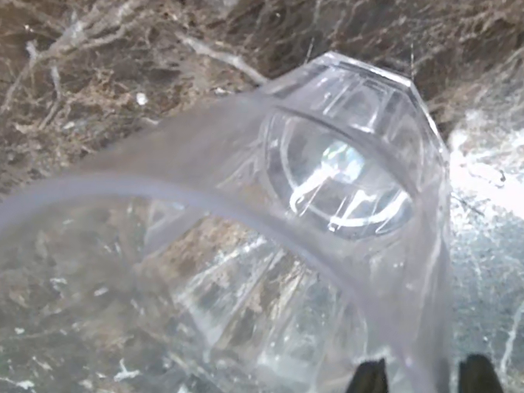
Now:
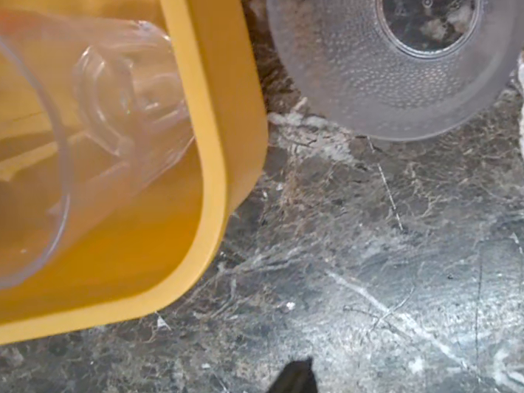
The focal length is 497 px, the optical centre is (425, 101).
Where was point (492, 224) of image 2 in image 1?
out of view
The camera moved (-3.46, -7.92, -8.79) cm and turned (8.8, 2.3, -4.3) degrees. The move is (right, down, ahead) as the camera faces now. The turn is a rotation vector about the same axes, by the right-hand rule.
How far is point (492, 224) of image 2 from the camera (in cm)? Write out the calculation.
Same point in image 1: out of view, so can't triangulate
Depth by eye ≈ 22.7 cm
